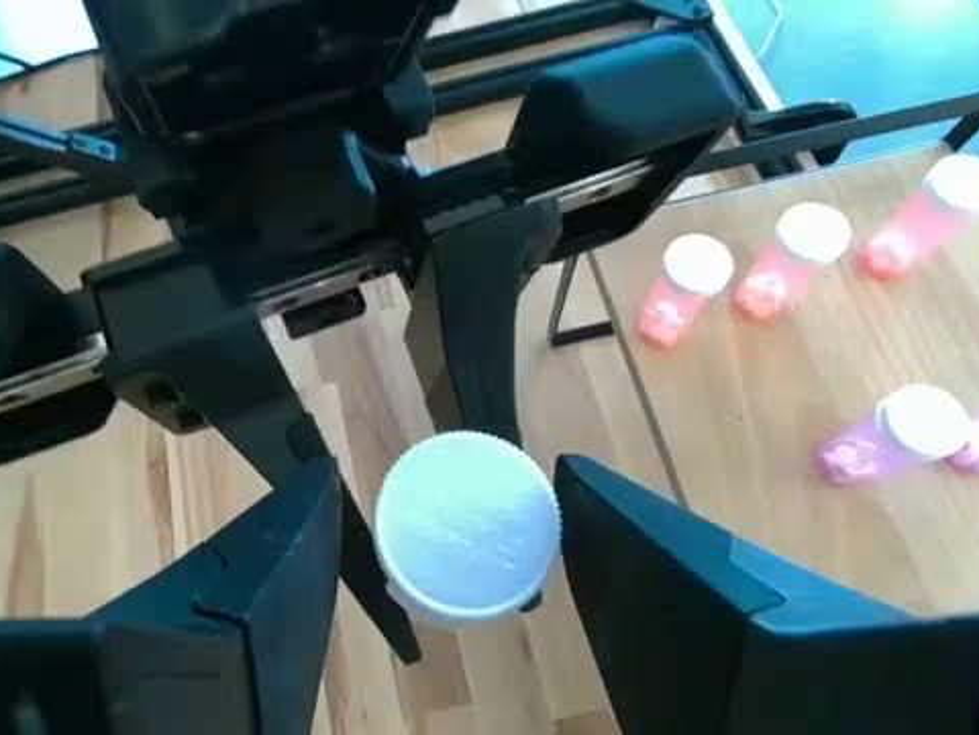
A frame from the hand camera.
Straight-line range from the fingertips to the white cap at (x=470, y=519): 1.5cm.
